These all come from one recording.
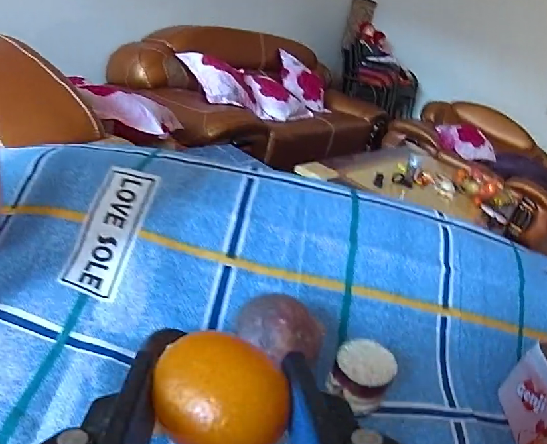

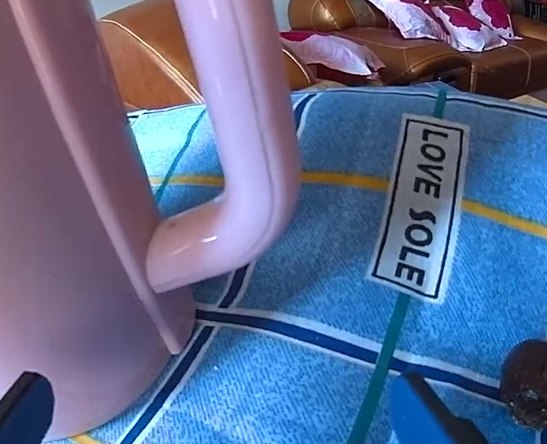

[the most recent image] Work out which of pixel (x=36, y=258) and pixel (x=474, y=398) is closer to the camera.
pixel (x=36, y=258)
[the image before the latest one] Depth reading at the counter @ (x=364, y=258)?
approx. 0.28 metres
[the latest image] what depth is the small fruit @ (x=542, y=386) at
approx. 0.11 metres
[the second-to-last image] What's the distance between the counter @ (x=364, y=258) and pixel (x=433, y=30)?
approx. 4.32 metres
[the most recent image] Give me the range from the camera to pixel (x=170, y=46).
approx. 0.83 metres
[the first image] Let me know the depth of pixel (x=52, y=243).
approx. 0.23 metres
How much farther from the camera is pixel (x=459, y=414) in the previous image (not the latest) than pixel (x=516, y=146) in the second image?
0.03 metres
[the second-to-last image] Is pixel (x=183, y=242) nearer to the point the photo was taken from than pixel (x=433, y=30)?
yep
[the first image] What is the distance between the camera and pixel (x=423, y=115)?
approx. 3.61 metres
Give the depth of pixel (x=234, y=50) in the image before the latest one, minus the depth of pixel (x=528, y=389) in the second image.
2.45 metres
